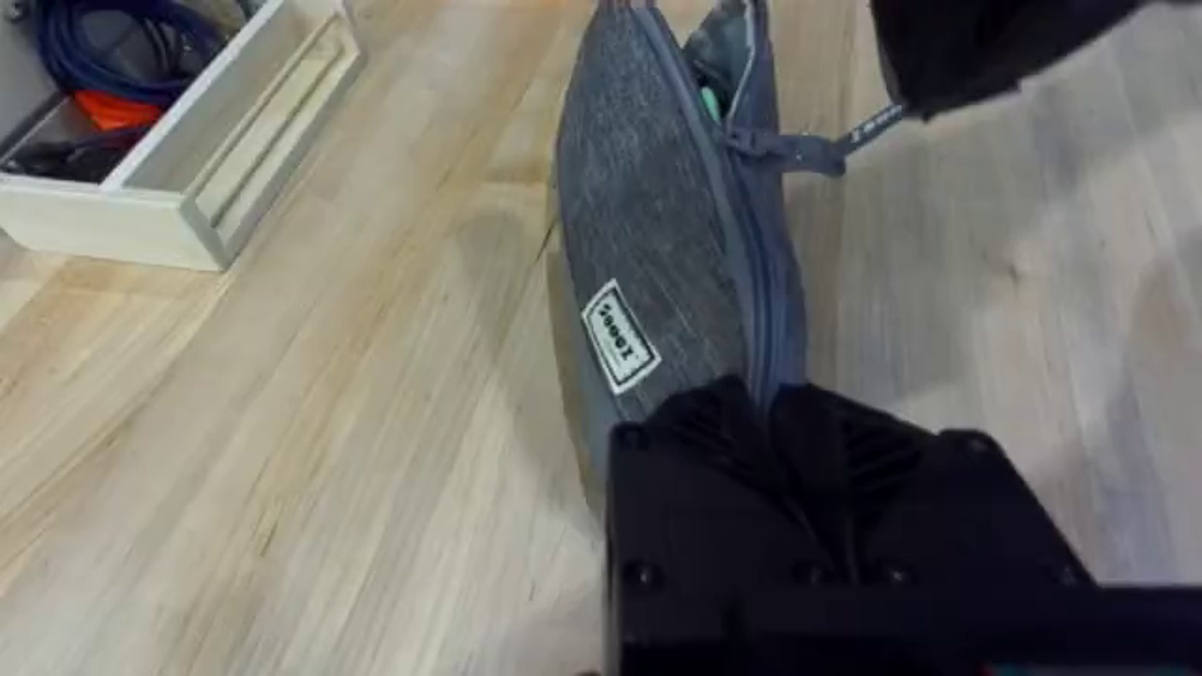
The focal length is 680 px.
[request] Can you estimate how wide the small white label actually is?
[reply] 1.8 centimeters
[request] How far back from the lens is the small white label?
Options: 13.4 centimeters | 22.9 centimeters
[reply] 22.9 centimeters
